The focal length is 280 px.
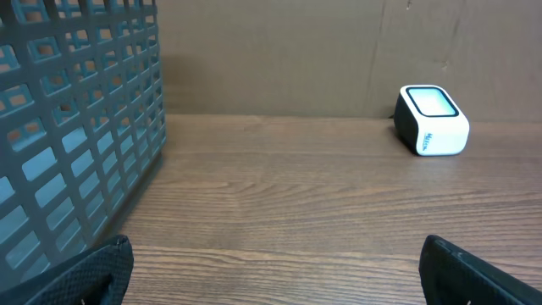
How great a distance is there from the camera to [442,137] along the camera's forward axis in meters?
0.455

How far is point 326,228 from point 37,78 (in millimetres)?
299

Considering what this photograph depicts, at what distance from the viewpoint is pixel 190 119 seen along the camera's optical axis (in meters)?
0.601

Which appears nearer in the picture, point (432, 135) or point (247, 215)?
point (247, 215)

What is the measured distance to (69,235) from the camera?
0.231 m

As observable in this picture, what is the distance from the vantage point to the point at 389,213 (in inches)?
13.80

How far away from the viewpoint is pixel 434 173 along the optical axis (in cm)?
42.8

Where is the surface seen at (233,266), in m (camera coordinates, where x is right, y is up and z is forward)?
(-0.040, -0.116, 0.282)

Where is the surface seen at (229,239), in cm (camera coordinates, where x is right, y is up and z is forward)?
(-4.8, -9.8, 31.3)

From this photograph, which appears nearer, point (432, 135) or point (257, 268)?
point (257, 268)

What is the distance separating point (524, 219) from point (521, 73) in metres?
0.375

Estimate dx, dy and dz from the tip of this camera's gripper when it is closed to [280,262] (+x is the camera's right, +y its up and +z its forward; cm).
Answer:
(1.0, -8.0, 19.2)

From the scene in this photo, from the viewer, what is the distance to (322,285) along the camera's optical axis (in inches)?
10.42

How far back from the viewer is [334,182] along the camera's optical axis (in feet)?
1.336

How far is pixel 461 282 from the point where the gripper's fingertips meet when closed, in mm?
56

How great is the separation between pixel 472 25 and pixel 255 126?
0.460m

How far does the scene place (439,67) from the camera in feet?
1.829

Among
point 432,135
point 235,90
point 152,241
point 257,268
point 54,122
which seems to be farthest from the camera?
point 235,90

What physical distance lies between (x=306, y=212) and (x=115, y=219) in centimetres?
22.7

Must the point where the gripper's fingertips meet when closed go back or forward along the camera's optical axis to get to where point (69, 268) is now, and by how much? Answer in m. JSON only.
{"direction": "back", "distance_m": 0.028}

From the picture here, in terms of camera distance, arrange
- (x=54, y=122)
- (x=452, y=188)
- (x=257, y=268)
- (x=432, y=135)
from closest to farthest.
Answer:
(x=54, y=122), (x=257, y=268), (x=452, y=188), (x=432, y=135)

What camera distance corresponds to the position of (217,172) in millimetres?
428

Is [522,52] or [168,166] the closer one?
[168,166]

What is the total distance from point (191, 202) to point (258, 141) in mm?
192

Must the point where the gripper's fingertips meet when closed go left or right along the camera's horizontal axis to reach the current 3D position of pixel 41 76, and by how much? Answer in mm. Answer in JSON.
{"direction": "left", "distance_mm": 151}

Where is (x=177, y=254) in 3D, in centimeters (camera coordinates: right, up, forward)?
(-10.1, -10.8, 29.4)

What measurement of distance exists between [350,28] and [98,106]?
46.6 centimetres
